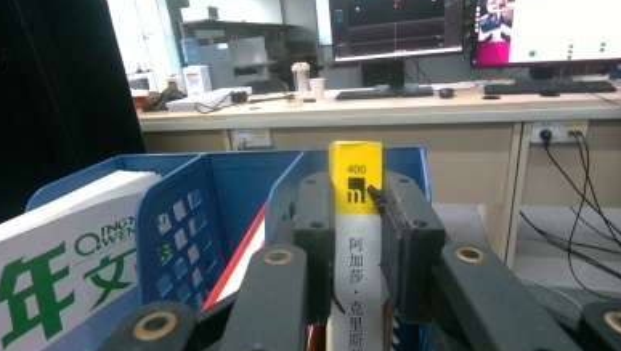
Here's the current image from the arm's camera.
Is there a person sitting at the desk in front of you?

No, nobody is sitting there.

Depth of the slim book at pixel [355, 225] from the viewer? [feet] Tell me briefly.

In this image, the depth of the slim book at pixel [355, 225] is roughly 0.3 feet.

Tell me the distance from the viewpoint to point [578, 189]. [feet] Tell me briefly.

Point [578, 189] has a depth from the camera of 4.2 feet.

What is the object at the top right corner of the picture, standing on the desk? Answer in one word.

Monitor

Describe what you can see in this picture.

A dark gripper is holding a slim book with a yellow top and grey spine in front of blue holders containing other reading material, with an office desk, screens and cables in the background.

